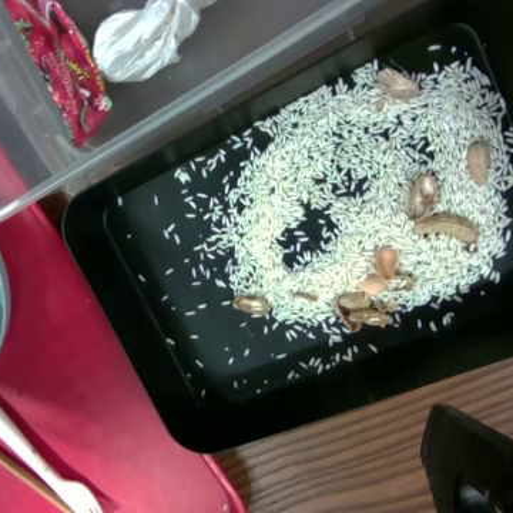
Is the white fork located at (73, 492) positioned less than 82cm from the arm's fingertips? Yes
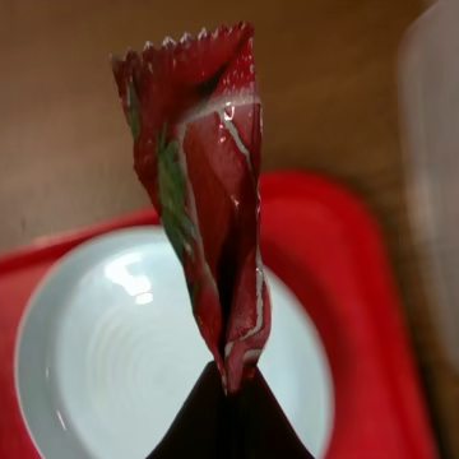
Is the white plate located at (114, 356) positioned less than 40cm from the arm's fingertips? Yes
